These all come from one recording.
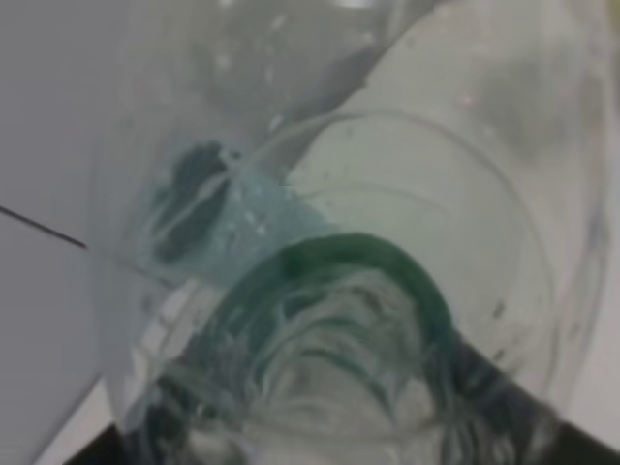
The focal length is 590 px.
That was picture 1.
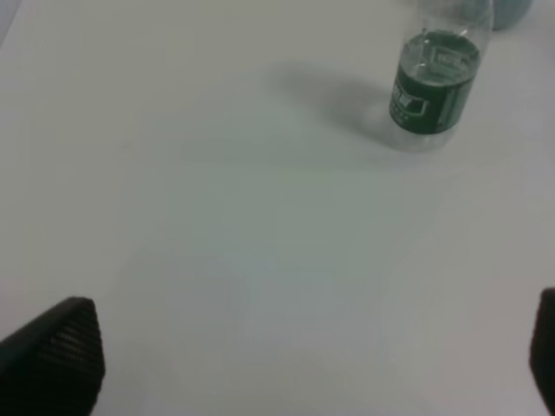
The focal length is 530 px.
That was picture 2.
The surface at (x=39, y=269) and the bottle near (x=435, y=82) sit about eleven inches from each other.
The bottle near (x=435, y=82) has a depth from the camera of fourteen inches.
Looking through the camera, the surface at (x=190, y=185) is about fifteen inches away.
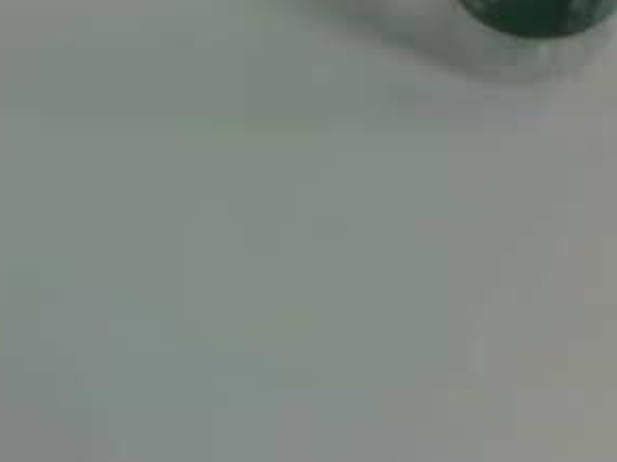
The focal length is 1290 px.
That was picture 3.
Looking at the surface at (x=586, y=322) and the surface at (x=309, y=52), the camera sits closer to the surface at (x=586, y=322).
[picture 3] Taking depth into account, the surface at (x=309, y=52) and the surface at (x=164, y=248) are four inches apart.
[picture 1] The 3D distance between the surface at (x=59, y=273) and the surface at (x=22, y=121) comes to four inches.
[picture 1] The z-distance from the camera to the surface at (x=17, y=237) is fourteen inches.
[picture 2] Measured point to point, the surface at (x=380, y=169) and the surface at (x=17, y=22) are sixteen inches apart.
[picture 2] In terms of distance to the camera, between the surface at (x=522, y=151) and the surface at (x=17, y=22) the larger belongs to the surface at (x=17, y=22).
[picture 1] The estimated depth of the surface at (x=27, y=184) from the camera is thirteen inches.
